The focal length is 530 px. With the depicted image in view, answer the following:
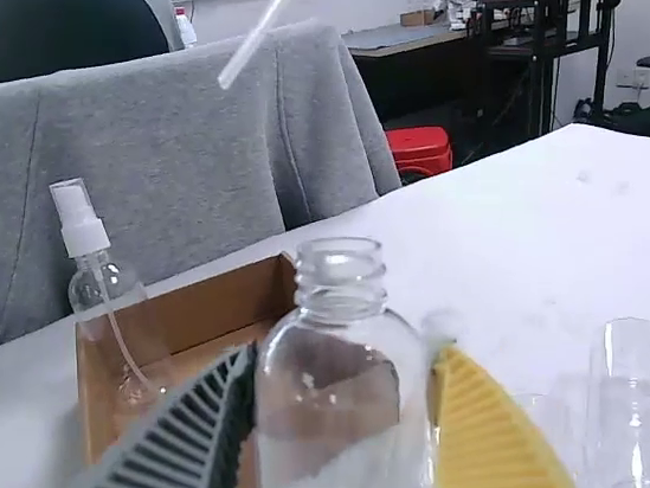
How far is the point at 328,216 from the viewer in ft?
2.179

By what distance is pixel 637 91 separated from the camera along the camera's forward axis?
2.412m

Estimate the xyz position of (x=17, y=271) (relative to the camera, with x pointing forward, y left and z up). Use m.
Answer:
(0.492, 0.286, -0.026)

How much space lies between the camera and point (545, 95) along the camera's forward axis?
2.007 m

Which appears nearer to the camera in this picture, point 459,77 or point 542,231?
point 542,231

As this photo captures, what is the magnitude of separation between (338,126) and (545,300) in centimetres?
31.2

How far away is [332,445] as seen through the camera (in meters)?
0.116

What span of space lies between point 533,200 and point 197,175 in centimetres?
37.3

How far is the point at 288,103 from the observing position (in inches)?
23.87

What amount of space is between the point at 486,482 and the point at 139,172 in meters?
0.490

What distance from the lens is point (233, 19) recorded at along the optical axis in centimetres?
257.7

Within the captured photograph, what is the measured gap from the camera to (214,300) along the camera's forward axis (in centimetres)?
43.3

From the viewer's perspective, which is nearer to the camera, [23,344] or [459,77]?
[23,344]

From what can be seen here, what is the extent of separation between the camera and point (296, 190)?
2.141 feet

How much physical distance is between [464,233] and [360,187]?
6.05 inches

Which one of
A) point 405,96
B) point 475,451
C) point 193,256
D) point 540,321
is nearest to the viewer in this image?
point 475,451

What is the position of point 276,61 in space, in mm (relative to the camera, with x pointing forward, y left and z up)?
(572, 52, 194)

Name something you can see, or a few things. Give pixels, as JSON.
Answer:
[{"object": "clear bottle", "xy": [340, 435]}]
